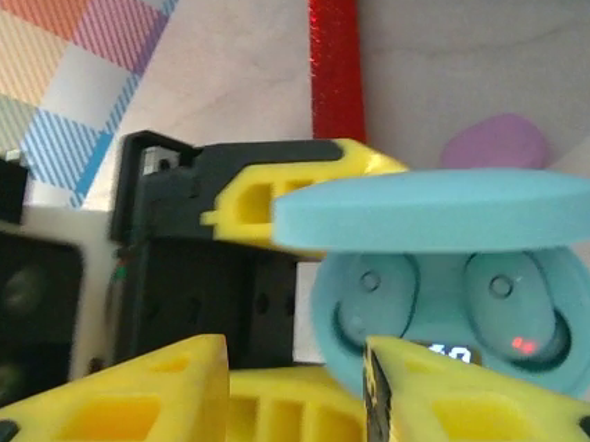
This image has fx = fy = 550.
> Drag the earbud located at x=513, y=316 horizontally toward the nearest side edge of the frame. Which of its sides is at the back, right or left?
left
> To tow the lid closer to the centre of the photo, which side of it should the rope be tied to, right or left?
left
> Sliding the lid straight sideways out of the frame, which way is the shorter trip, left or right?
right
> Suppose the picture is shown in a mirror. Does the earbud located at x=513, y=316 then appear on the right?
no
